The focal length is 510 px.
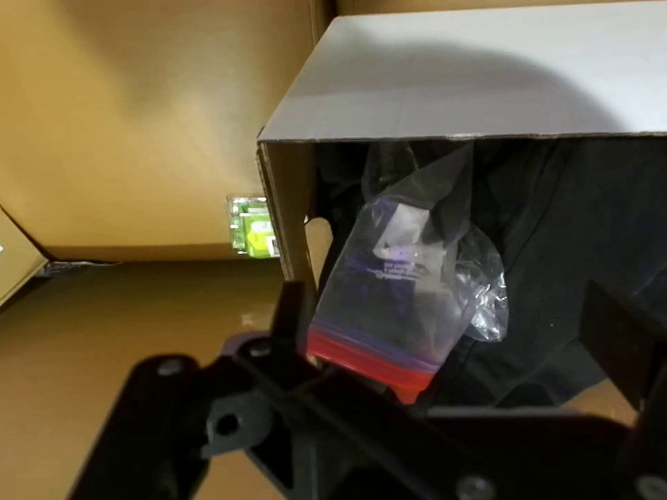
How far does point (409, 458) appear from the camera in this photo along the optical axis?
74 mm

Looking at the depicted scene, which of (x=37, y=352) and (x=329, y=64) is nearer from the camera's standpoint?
(x=329, y=64)

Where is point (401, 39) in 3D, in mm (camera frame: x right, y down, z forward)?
(60, -187, 450)

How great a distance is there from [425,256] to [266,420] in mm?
235

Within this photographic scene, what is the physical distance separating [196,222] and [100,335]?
0.185 m

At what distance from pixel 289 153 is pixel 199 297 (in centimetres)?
37.0

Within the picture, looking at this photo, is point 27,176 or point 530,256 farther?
point 27,176

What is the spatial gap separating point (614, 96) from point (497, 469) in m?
0.312

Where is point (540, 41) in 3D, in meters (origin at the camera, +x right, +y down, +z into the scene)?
(0.166, -0.168, 0.404)

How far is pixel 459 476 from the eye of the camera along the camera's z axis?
0.070 meters

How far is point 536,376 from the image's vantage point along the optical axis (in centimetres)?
47.2

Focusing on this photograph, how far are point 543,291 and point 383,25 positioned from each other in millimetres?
288

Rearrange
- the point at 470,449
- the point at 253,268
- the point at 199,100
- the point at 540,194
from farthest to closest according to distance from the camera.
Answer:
the point at 253,268
the point at 199,100
the point at 540,194
the point at 470,449

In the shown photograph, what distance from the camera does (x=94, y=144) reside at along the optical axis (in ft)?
2.026

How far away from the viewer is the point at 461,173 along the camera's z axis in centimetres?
36.7

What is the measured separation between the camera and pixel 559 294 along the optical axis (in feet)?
1.322

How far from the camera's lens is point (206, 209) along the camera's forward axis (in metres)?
0.658

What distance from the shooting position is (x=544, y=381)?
0.475 meters

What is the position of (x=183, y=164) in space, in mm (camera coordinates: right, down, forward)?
(-180, -103, 623)

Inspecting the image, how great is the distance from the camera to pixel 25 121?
610 mm

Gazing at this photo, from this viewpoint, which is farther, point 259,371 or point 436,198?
point 436,198

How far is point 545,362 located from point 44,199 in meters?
0.629

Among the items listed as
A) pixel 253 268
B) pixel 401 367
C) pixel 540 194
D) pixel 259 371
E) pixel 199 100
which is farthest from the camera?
pixel 253 268
